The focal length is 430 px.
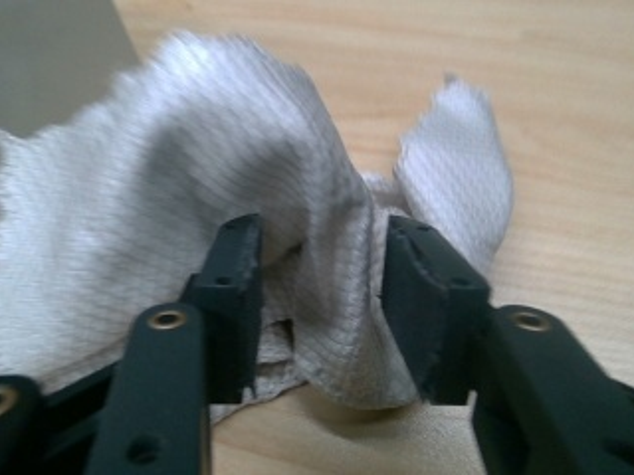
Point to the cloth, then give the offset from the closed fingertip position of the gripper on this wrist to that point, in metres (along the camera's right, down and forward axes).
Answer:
(167, 149), offset (-0.033, -0.025, -0.023)

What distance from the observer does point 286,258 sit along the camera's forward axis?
0.11 meters

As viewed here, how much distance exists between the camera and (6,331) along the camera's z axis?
11.0cm

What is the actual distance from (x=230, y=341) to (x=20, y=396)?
0.03m

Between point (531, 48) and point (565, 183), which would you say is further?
point (531, 48)

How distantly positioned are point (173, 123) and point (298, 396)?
7.8 cm

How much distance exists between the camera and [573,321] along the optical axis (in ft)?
0.42

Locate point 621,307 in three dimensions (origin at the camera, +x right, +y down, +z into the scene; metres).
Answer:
(0.088, 0.020, 0.130)

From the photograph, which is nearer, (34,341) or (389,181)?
(34,341)

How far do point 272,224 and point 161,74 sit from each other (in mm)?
40

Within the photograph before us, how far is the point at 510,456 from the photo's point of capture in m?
0.06

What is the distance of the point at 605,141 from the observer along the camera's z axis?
16.5 centimetres

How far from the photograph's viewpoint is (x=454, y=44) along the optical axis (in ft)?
0.66

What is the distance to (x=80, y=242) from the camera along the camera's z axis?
9.4cm

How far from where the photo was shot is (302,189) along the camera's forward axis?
0.09 meters

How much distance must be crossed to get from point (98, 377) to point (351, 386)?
0.06 meters

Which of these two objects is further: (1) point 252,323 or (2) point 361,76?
(2) point 361,76

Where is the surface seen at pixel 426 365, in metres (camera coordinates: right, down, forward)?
(0.019, 0.022, 0.076)
